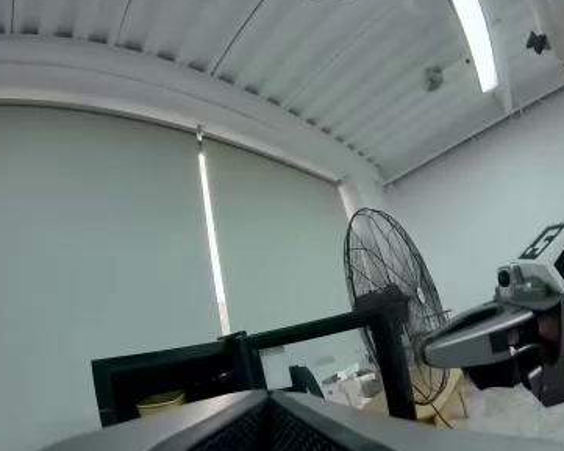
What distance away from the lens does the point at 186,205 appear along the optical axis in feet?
4.51

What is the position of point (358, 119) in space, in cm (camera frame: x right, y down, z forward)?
(78.0, -110.3, 238.3)

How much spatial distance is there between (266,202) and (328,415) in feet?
5.88

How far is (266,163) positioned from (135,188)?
1143 millimetres

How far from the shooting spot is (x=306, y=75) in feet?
6.19

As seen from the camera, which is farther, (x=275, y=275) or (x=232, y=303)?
(x=275, y=275)

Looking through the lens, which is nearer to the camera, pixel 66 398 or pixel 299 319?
pixel 66 398

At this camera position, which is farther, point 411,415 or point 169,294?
point 169,294

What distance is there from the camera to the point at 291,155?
7.484ft

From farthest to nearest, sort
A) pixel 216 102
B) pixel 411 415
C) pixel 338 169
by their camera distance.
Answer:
pixel 338 169, pixel 216 102, pixel 411 415

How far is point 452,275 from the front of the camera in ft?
8.01

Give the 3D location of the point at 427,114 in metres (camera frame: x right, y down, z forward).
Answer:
(1.564, -1.255, 2.368)

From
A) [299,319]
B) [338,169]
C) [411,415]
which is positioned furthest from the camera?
[338,169]

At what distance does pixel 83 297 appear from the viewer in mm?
800

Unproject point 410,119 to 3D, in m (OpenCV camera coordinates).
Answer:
(1.379, -1.193, 2.425)

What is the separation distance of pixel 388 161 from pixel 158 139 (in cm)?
269.4

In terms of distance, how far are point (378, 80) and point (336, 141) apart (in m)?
0.77

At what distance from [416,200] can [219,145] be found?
2.47 meters

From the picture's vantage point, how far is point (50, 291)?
0.72 meters

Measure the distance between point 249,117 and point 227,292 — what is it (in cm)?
139.1

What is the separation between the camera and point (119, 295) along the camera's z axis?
908 mm

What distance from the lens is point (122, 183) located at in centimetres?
117.1

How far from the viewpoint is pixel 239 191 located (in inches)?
67.29
